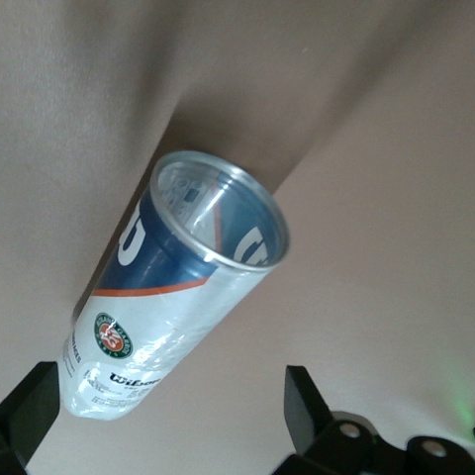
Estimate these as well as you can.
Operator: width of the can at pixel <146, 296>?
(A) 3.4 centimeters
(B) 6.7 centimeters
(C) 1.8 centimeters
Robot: B
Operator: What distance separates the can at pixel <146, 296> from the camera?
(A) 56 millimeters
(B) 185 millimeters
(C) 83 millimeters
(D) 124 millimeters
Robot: B
